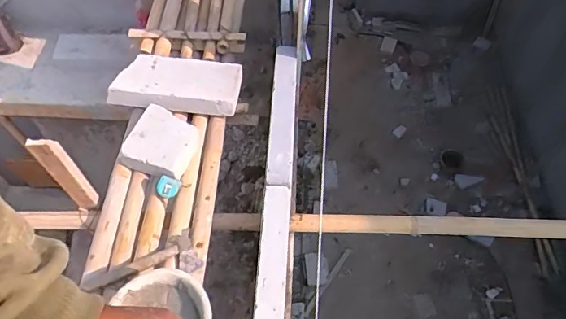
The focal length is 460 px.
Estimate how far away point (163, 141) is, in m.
1.460
